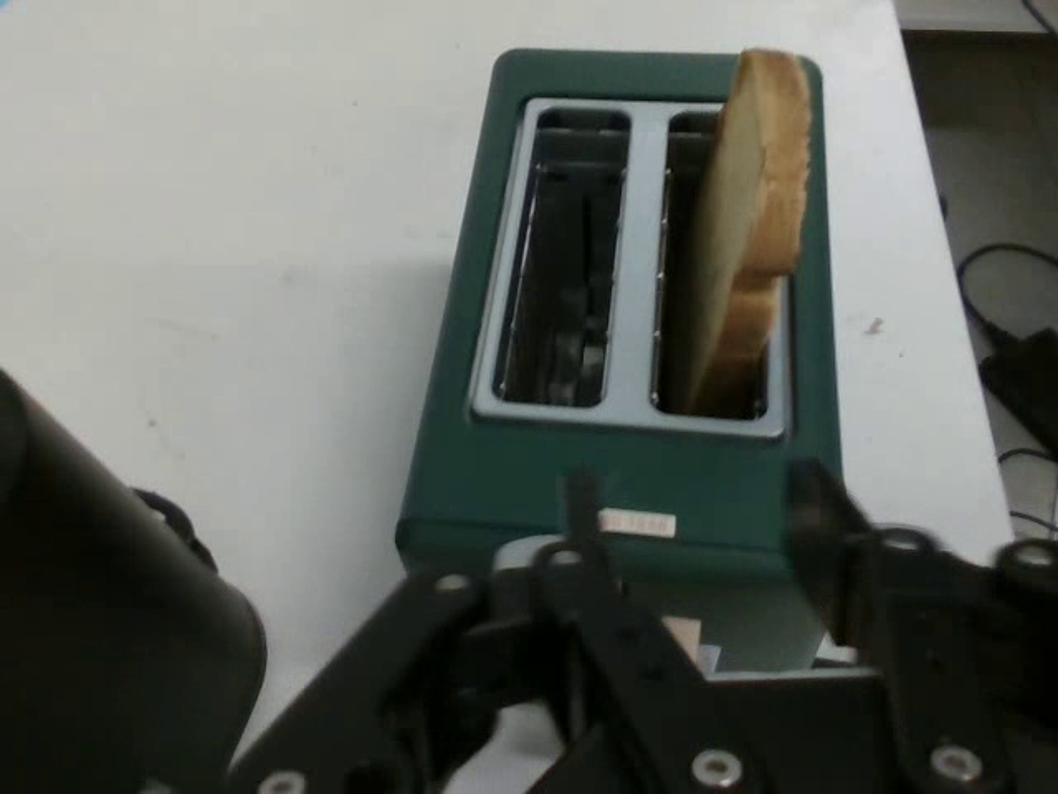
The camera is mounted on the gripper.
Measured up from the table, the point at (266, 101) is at 0.000 metres.
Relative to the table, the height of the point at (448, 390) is 0.162 metres.
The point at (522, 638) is 0.285 metres above the table.
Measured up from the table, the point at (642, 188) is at 0.162 metres.
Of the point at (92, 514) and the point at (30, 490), the point at (30, 490) is higher.
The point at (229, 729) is 0.019 metres above the table.
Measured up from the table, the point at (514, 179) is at 0.157 metres.
